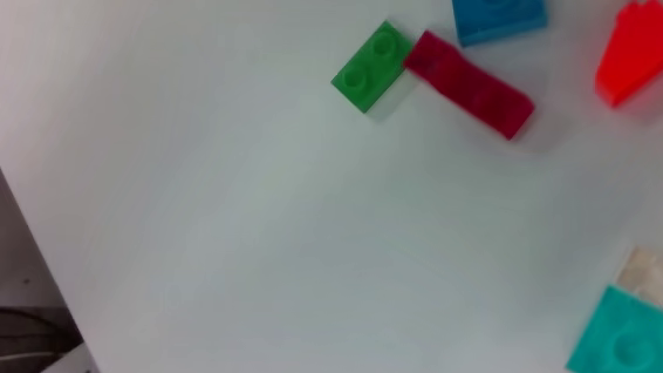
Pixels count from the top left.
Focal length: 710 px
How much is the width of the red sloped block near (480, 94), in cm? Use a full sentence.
For the red sloped block near (480, 94), the width is 1.5 centimeters.

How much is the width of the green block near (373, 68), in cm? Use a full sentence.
For the green block near (373, 68), the width is 1.8 centimeters.

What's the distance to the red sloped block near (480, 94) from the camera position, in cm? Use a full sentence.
Looking through the camera, the red sloped block near (480, 94) is about 25.3 centimeters away.

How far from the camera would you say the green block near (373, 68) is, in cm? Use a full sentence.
Measured from the camera, the green block near (373, 68) is 26.7 centimeters away.

